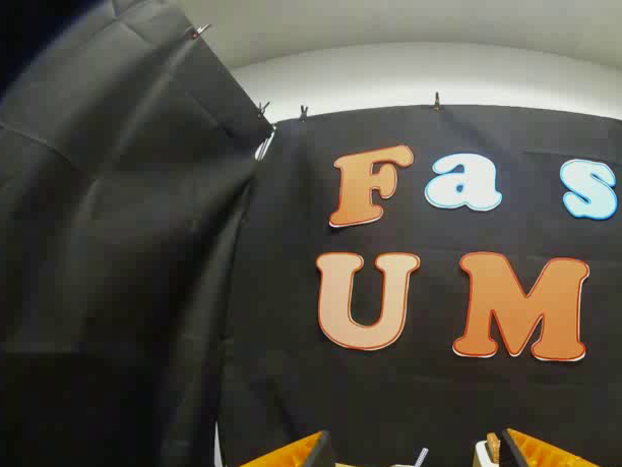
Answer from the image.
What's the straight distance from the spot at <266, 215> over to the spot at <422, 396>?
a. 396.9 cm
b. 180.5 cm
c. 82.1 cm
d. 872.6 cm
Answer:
c.
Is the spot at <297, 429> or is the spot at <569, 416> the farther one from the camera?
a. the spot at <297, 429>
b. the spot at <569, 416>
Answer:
a.
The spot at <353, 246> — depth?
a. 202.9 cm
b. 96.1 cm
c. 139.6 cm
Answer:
b.
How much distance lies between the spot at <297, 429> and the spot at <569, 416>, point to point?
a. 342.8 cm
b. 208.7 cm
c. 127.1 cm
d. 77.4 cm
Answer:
d.
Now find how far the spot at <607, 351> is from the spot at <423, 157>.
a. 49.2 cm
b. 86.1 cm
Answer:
b.
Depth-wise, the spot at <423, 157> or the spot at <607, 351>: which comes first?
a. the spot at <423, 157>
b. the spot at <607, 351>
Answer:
b.
